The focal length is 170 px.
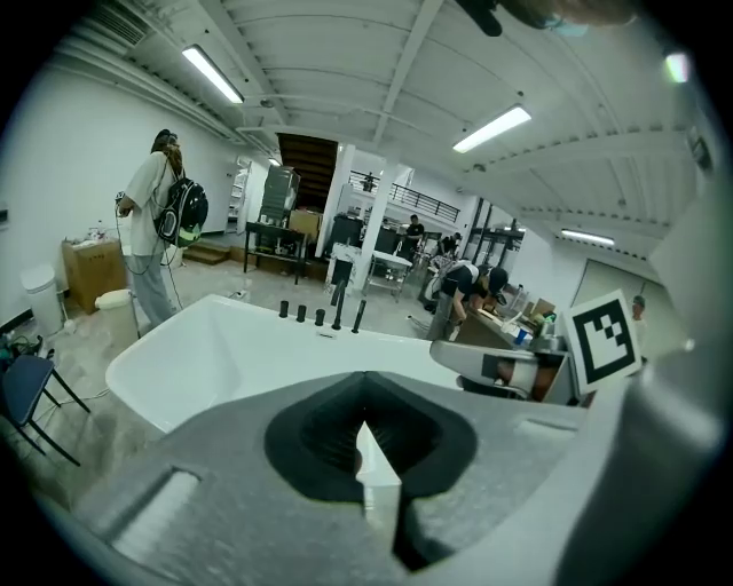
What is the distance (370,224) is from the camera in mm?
3050

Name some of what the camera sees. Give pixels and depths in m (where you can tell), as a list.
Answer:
- backpack (156, 223)
- tub (229, 354): 0.842 m

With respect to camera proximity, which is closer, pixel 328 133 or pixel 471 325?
pixel 471 325

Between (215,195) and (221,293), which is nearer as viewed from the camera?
(221,293)

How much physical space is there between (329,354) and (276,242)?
2.894 metres

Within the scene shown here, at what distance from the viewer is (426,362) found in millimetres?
998

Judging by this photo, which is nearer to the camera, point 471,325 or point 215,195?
point 471,325

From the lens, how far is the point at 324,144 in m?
2.911

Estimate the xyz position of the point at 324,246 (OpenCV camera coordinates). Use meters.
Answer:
(-0.892, -0.943, 3.582)

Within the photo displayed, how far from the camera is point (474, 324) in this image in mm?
1195

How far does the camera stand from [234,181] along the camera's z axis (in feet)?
10.860

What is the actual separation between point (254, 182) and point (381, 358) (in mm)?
5661

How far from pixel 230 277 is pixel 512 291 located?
7379 mm

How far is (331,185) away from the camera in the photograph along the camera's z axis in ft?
9.957

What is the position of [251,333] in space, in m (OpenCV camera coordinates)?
(-0.644, 0.242, 0.853)

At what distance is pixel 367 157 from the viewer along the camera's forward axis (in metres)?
7.296

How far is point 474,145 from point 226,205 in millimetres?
5176

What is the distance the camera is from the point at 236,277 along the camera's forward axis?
238.7cm
